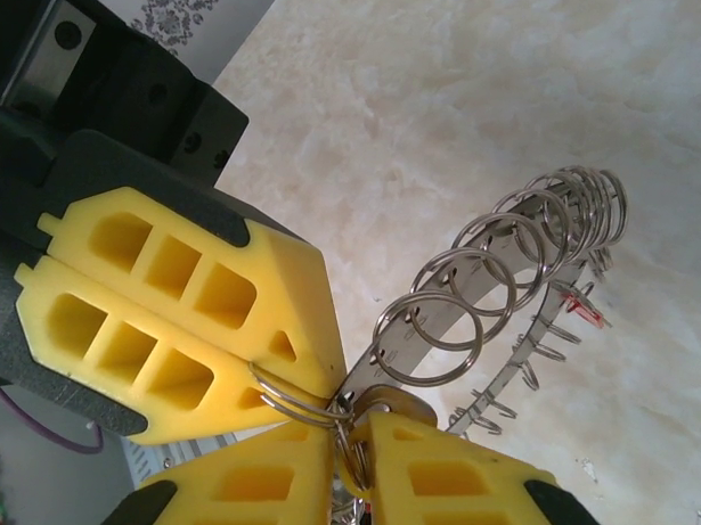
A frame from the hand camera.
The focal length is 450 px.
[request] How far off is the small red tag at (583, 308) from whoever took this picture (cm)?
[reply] Approximately 26.6 cm.
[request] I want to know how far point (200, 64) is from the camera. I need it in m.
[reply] Approximately 0.657 m.
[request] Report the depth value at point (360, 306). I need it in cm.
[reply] Approximately 36.4 cm.
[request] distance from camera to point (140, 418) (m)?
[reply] Approximately 0.091 m.
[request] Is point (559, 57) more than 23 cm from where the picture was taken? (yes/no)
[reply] Yes.
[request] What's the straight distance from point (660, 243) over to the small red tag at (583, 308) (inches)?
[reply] Approximately 2.3 in.
